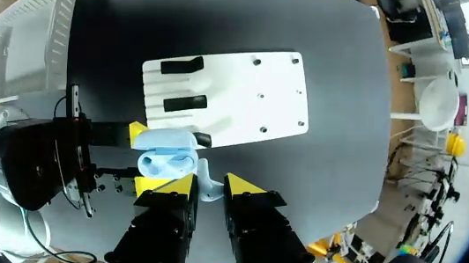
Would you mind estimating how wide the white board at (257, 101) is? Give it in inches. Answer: about 6.2 inches
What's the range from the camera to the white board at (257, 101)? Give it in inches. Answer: about 12.8 inches
